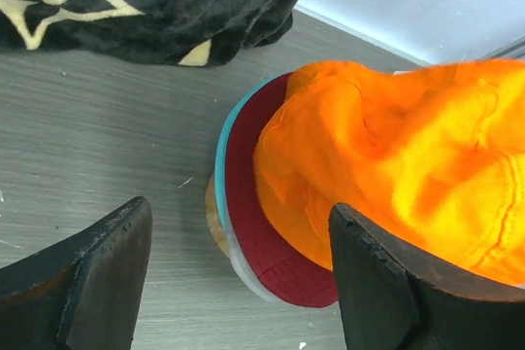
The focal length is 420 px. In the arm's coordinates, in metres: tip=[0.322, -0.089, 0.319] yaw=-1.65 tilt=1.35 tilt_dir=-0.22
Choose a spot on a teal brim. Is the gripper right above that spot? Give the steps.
Teal brim: at (223, 166)
Spot straight below the gripper: (63, 297)
Gap right in the image ≈ 0.097 m
Gap up in the image ≈ 0.109 m
Image right, in the arm's axes = (cos(yaw), sin(yaw)) = (cos(-1.65), sin(-1.65)) = (-0.079, -0.997)
Image up, in the arm's axes = (-sin(yaw), cos(yaw)) = (0.997, -0.079)
Move = gap right × image right + gap up × image up = 0.097 × (-0.079, -0.997) + 0.109 × (0.997, -0.079) = (0.101, -0.105) m
Target = tip + move = (0.322, -0.089) + (0.101, -0.105) = (0.423, -0.194) m
Length of the move = √(0.101² + (-0.105)²) = 0.146 m
Lined up (within 0.02 m)? 0.146 ≥ 0.02, so no
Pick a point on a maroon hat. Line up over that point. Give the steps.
Maroon hat: at (279, 259)
Spot straight below the gripper: (63, 297)
Gap right in the image ≈ 0.154 m
Gap up in the image ≈ 0.031 m
Image right, in the arm's axes = (cos(yaw), sin(yaw)) = (cos(-1.65), sin(-1.65)) = (-0.079, -0.997)
Image up, in the arm's axes = (-sin(yaw), cos(yaw)) = (0.997, -0.079)
Move = gap right × image right + gap up × image up = 0.154 × (-0.079, -0.997) + 0.031 × (0.997, -0.079) = (0.019, -0.156) m
Target = tip + move = (0.322, -0.089) + (0.019, -0.156) = (0.341, -0.245) m
Length of the move = √(0.019² + (-0.156)²) = 0.157 m
Lined up before moving (within 0.02 m)? 0.157 ≥ 0.02, so no
